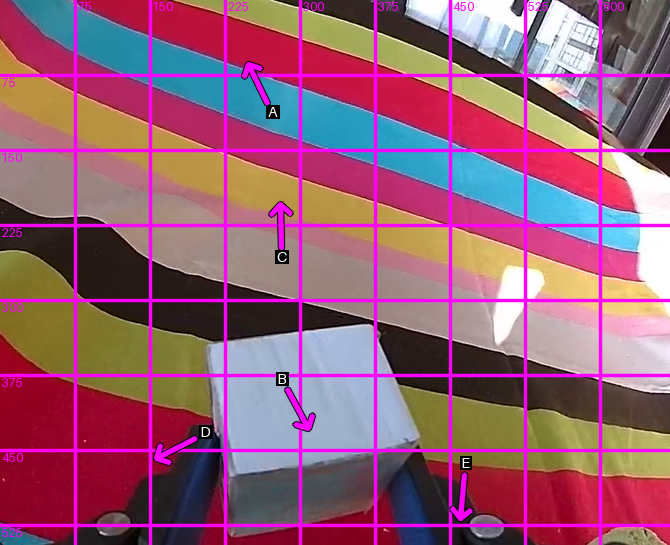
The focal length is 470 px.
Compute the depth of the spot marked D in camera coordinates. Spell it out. fifteen centimetres
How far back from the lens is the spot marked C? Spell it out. thirty-two centimetres
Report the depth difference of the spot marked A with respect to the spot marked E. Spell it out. twenty-nine centimetres
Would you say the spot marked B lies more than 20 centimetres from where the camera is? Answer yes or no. no
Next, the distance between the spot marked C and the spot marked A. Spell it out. fifteen centimetres
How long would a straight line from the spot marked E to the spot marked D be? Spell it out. twelve centimetres
